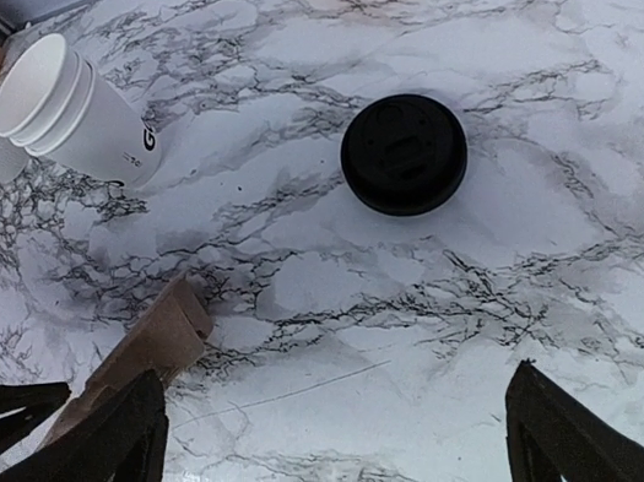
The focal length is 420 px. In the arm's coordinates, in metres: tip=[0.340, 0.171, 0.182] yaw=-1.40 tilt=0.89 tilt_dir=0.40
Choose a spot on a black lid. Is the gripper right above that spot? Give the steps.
Black lid: pixel (404, 145)
Where the gripper would land: (408, 370)
Gap right in the picture ≈ 0.009 m
Gap up in the picture ≈ 0.147 m
Picture right, in the arm's axes = (cos(yaw), sin(yaw)) = (cos(-1.40), sin(-1.40)) = (0.170, -0.985)
Picture up, in the arm's axes = (-sin(yaw), cos(yaw)) = (0.985, 0.170)
Move = gap right × picture right + gap up × picture up = 0.009 × (0.170, -0.985) + 0.147 × (0.985, 0.170) = (0.146, 0.016) m
Target = tip + move = (0.340, 0.171) + (0.146, 0.016) = (0.486, 0.187) m
Length of the move = √(0.146² + 0.016²) = 0.147 m
Lined up (within 0.02 m)? 0.147 ≥ 0.02, so no
